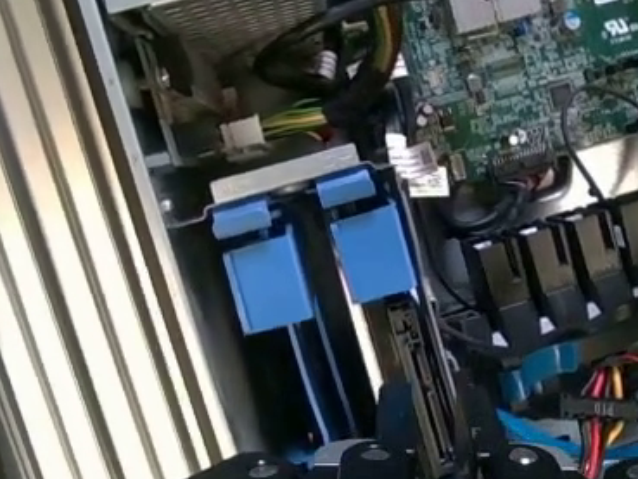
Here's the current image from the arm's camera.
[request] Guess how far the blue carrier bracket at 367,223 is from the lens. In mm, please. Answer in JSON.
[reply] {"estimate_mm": 207}
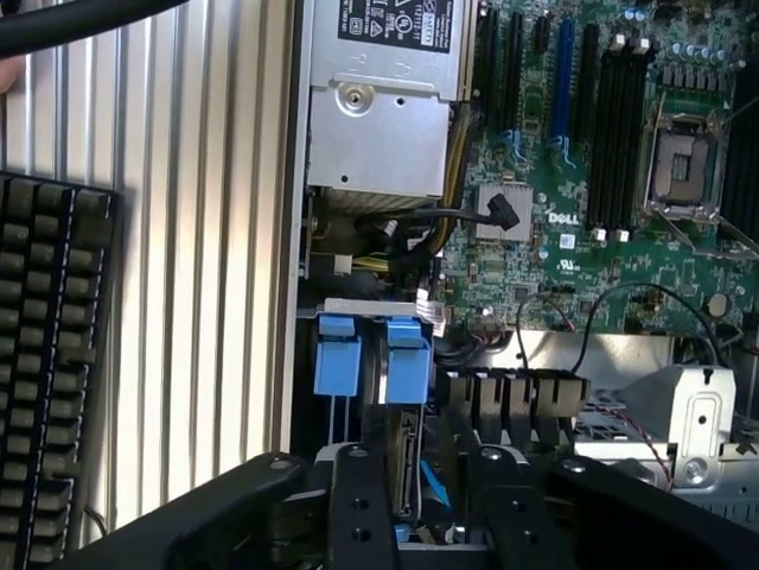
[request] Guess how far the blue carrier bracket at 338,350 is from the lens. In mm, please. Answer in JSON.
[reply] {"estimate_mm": 227}
